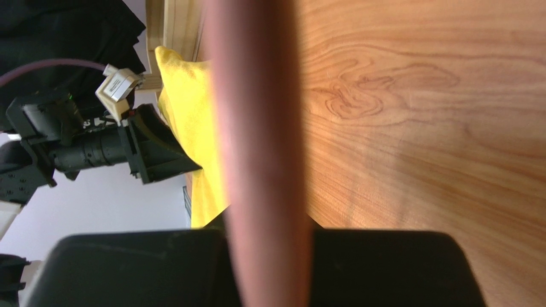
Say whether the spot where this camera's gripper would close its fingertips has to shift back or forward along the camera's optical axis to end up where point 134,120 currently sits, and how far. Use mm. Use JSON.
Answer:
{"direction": "forward", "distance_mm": 221}

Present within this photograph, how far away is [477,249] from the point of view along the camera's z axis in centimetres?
10.7

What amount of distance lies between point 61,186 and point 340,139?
2.822ft

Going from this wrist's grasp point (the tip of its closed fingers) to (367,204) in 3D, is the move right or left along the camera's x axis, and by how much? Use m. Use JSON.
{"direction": "right", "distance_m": 0.057}

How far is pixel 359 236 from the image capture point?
34 millimetres

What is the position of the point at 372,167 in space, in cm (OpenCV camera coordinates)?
(5.7, 0.8, 15.1)

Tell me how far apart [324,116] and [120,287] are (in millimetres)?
166

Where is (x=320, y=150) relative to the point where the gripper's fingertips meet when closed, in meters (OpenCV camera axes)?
(0.037, -0.019, 0.043)

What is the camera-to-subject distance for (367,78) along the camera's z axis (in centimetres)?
14.4

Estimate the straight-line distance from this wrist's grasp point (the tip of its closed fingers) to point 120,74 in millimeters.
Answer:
319

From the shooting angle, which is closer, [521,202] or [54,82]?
[521,202]

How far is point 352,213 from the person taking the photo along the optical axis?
0.172m

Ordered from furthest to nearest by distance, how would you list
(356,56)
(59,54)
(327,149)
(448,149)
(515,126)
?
(59,54) → (327,149) → (356,56) → (448,149) → (515,126)

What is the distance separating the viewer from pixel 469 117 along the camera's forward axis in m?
0.103

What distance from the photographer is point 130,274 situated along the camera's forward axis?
31 millimetres

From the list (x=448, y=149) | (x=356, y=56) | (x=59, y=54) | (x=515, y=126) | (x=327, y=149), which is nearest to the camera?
(x=515, y=126)

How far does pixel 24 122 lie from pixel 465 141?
0.456 m

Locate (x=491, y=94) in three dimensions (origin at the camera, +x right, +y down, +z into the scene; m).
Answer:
(0.078, -0.020, 0.095)

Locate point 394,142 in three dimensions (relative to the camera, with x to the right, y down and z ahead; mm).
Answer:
(62, -5, 135)

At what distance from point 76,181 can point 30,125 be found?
19.66 inches

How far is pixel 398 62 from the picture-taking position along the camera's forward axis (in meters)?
0.126

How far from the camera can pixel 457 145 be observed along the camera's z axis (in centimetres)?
10.8

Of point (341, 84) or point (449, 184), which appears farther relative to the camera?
point (341, 84)

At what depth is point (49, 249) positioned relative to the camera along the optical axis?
78.3 cm

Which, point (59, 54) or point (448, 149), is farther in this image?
point (59, 54)

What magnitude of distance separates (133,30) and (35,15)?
136 millimetres
